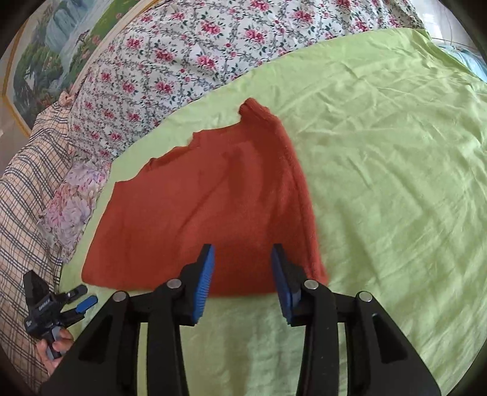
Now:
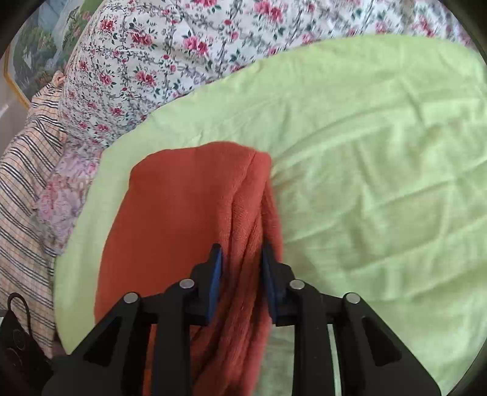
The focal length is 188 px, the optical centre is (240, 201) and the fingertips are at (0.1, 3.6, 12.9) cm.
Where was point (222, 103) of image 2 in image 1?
[229, 101]
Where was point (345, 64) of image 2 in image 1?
[308, 63]
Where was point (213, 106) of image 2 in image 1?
[222, 104]
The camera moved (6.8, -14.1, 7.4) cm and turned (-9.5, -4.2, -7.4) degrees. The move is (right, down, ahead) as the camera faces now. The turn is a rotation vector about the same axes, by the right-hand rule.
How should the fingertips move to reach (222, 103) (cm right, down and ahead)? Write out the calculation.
Same point in image 1: (229, 101)
Lens distortion: too large to triangulate
Estimated depth ≈ 26.6 cm
Right of the camera ≈ -2.8 cm
Down from the camera ≈ -15.4 cm
Offset = (right, down, depth) - fingertips = (-2.8, -15.4, 26.6) - (0.1, 3.6, 12.9) = (-2.9, -19.0, 13.7) cm
Between the fingers? no
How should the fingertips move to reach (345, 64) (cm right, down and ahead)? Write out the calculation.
Same point in image 1: (308, 63)
Lens distortion: too large to triangulate
Estimated depth ≈ 16.6 cm
Right of the camera ≈ 13.6 cm
Down from the camera ≈ -17.8 cm
Offset = (right, down, depth) - fingertips = (13.6, -17.8, 16.6) - (0.1, 3.6, 12.9) = (13.5, -21.4, 3.7) cm
Between the fingers? no
